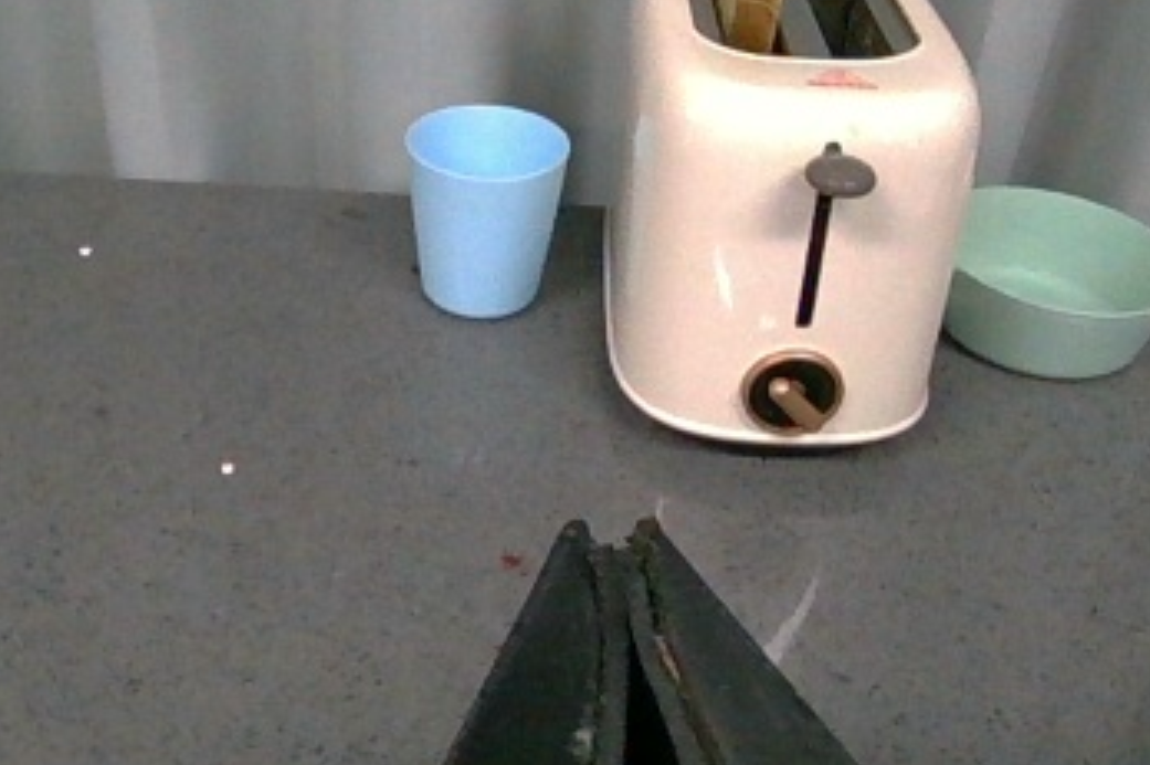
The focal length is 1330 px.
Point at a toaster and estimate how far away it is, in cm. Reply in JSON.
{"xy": [787, 213], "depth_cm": 48.7}
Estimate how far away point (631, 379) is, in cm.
55.7
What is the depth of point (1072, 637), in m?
0.472
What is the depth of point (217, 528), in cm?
50.7
